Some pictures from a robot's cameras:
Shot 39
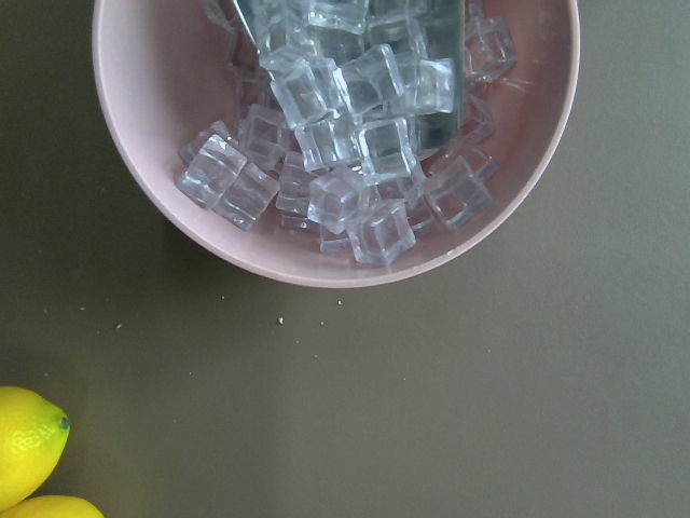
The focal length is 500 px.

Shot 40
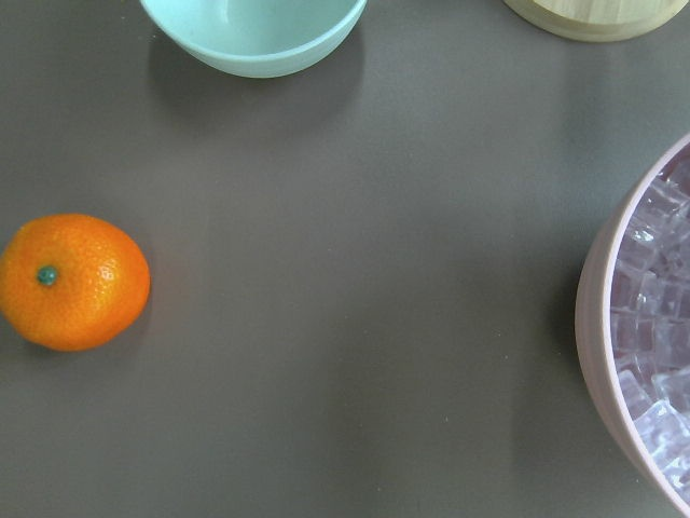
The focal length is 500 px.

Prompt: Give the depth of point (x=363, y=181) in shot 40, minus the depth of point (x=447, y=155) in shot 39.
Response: 0.061 m

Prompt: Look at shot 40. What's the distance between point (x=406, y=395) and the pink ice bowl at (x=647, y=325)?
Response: around 0.134 m

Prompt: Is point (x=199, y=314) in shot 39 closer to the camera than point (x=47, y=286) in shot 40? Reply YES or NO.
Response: NO

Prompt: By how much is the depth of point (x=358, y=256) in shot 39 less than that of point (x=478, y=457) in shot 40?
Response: 0.047 m

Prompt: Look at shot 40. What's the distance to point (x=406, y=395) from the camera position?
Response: around 0.288 m

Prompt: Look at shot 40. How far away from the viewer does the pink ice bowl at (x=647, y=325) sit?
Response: around 0.262 m

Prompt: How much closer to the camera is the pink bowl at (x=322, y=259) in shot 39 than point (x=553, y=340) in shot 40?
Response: 0.045 m

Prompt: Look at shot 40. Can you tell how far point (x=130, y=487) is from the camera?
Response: around 0.282 m

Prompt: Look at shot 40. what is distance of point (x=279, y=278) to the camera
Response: around 0.298 m

